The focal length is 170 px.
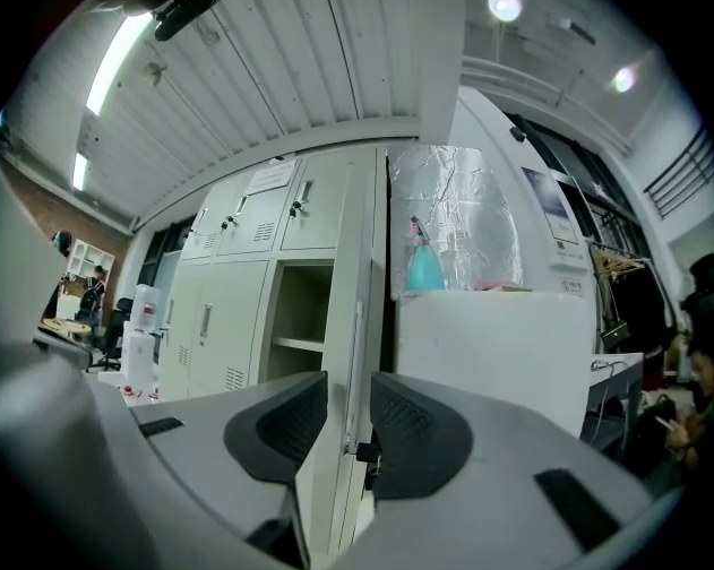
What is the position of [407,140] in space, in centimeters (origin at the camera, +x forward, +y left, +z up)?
(118.8, -44.1, 122.4)

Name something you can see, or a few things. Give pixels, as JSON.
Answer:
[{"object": "open locker door", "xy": [363, 256]}]

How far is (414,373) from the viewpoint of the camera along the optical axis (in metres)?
0.274

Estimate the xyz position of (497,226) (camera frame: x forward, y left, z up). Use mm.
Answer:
(453, -451, 188)

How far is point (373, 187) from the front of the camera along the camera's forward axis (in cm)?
47.5

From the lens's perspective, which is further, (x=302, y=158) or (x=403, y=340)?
(x=302, y=158)

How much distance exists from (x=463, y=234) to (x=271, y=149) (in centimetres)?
189.3

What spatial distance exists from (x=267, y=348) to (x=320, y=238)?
326 mm

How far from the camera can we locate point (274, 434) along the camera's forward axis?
0.178 feet

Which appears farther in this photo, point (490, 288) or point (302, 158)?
point (302, 158)

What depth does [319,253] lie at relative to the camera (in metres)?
0.433

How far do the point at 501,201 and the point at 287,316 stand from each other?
819 millimetres

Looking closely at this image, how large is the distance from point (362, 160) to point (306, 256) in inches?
15.74

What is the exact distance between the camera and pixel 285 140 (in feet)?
4.308

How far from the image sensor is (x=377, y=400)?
0.323ft

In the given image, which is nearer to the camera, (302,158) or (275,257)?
(275,257)

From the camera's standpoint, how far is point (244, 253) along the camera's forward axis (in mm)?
485

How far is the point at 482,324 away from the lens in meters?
0.272
